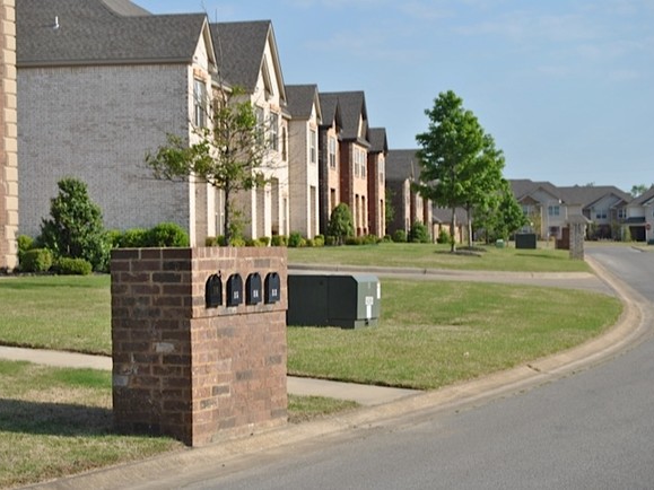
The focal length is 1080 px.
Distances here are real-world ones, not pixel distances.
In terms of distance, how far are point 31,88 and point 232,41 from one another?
1125 cm

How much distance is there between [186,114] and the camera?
36.9 m

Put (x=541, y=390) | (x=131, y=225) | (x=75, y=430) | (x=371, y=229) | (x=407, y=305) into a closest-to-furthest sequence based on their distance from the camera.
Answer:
1. (x=75, y=430)
2. (x=541, y=390)
3. (x=407, y=305)
4. (x=131, y=225)
5. (x=371, y=229)

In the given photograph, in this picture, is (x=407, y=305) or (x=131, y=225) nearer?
(x=407, y=305)

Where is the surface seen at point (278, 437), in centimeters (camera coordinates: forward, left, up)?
(1012, 45, -180)

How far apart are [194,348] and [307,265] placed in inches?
1072

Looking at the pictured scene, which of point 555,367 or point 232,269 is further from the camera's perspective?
point 555,367

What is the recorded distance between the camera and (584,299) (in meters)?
28.0

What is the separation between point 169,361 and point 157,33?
1181 inches

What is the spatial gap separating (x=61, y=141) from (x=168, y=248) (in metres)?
29.7

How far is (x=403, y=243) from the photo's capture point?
7164 cm

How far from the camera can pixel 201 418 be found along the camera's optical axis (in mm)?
9462

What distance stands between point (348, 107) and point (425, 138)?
9.97 m

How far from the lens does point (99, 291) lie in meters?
22.8

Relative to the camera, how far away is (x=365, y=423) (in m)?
11.2

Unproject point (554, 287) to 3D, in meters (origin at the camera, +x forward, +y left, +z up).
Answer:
(32.63, -6.82, -1.27)

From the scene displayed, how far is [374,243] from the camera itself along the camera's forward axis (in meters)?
64.9

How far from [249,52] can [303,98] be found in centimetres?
1111

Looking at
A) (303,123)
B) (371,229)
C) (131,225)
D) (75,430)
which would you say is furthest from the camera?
(371,229)

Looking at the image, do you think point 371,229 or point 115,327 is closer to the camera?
point 115,327

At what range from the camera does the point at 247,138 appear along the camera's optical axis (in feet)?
80.8

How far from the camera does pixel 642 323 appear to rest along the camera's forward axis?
2355 cm

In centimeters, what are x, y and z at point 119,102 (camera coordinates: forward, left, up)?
(3750, 722, 496)
